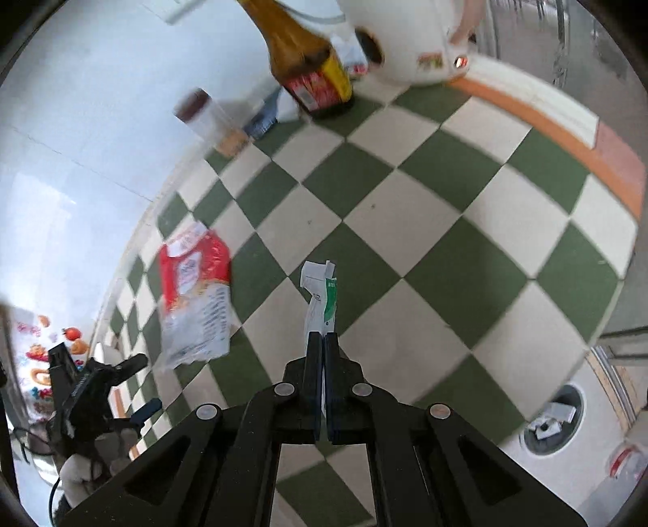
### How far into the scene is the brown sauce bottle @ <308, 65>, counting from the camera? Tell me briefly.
Close to 0.204 m.

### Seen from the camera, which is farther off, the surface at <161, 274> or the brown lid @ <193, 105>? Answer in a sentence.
The more distant is the surface at <161, 274>.

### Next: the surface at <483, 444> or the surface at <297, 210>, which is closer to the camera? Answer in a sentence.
The surface at <483, 444> is closest.

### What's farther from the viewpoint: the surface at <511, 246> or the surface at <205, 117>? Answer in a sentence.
The surface at <205, 117> sits farther back.

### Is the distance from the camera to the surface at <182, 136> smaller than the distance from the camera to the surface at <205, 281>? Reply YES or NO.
NO

